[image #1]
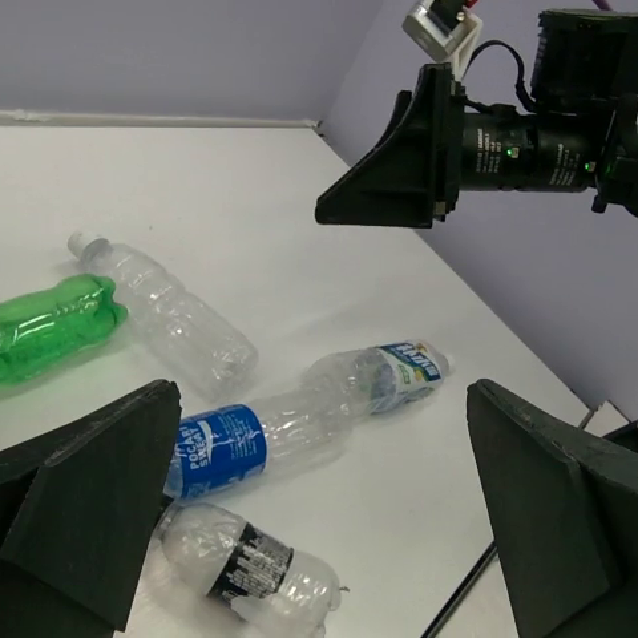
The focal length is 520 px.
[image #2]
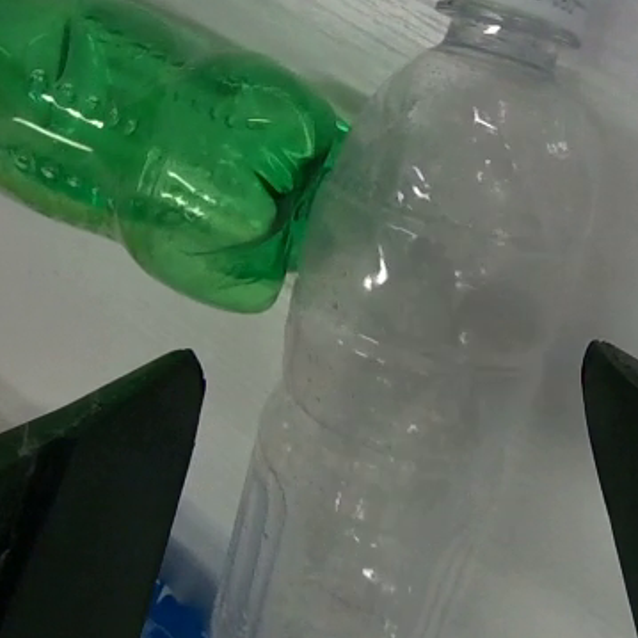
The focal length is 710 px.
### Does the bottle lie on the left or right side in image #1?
left

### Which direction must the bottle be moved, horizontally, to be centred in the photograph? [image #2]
left

